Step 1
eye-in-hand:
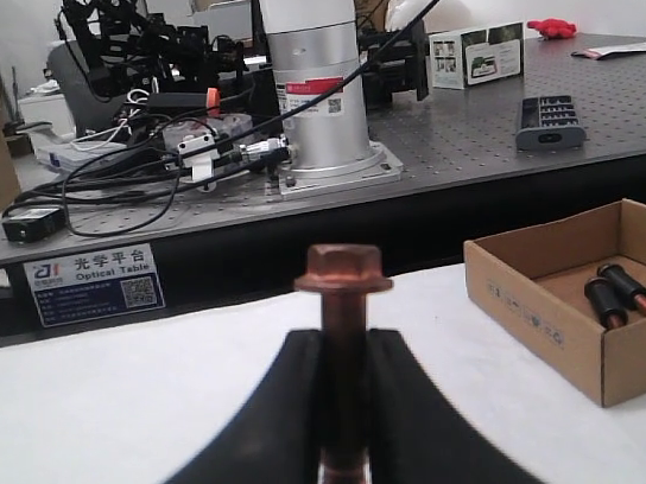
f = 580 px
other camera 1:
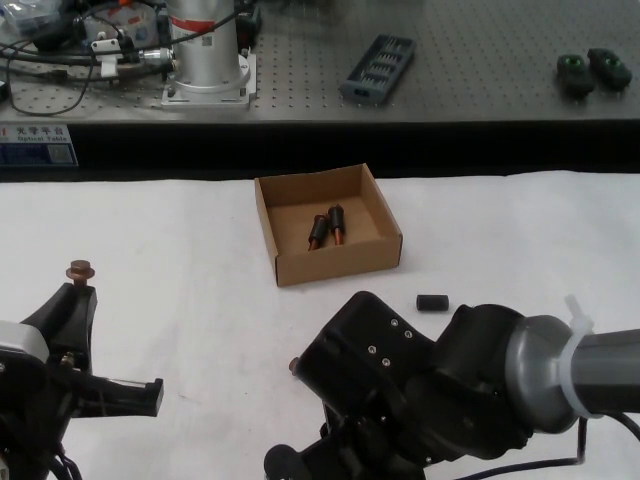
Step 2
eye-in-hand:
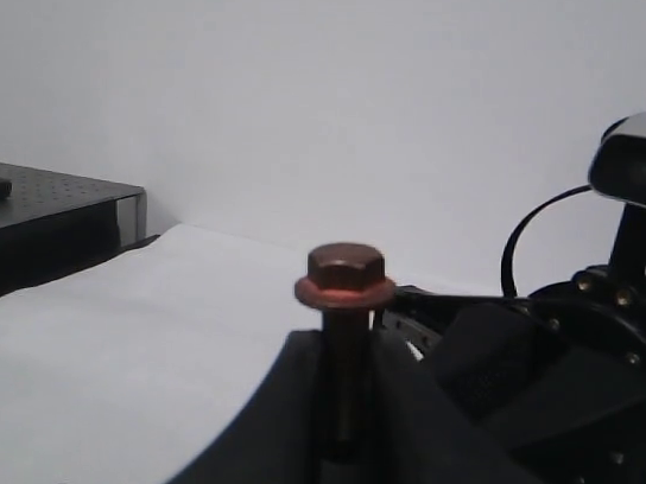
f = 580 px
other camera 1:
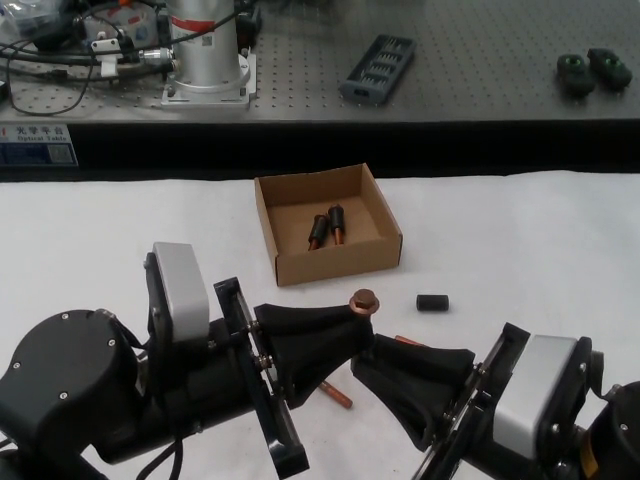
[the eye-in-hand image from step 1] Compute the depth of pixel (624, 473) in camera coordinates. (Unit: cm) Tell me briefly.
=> About 28.7 cm from the camera.
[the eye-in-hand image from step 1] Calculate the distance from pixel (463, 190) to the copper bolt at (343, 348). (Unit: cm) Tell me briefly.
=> About 46.7 cm.
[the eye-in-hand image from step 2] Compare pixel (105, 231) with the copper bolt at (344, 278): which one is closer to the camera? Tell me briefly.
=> Looks like the copper bolt at (344, 278).
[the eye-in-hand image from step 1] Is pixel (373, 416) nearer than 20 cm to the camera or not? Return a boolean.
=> True
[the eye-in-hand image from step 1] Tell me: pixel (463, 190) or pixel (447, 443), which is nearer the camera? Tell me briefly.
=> I'd say pixel (447, 443).
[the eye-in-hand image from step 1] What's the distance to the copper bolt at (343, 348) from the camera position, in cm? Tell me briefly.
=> 11.0 cm or so.
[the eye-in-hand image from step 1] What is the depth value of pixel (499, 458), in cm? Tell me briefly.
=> Roughly 7.4 cm from the viewpoint.
